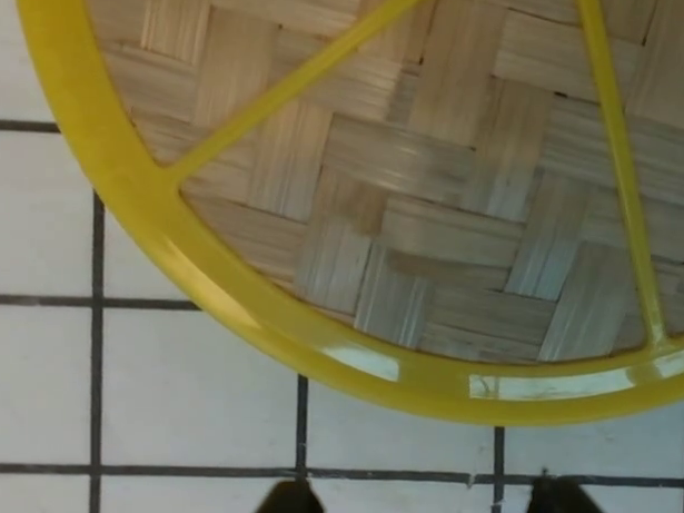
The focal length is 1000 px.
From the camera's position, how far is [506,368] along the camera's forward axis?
21.1cm

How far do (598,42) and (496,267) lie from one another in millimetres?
49

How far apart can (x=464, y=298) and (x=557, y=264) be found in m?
0.021

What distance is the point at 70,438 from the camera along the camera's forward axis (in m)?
0.230

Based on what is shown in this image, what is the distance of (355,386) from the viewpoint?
8.39 inches

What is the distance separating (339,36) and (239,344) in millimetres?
74

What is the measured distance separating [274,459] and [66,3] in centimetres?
10.7

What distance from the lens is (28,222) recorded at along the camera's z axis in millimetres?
228

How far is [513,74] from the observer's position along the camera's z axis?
0.647 ft

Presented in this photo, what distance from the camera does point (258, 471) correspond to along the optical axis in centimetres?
23.0

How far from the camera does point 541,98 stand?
19.8 cm

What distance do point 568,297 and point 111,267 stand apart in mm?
101

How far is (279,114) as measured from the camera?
20.4 centimetres

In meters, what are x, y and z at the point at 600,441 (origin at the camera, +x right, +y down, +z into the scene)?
(0.061, 0.043, 0.231)

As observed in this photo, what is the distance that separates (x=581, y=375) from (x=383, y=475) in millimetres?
52

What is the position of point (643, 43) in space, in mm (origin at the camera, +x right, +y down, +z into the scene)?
(59, -42, 197)

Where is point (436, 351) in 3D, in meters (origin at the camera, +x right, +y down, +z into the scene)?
(0.020, 0.020, 0.211)

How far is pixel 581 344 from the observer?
21.1 cm
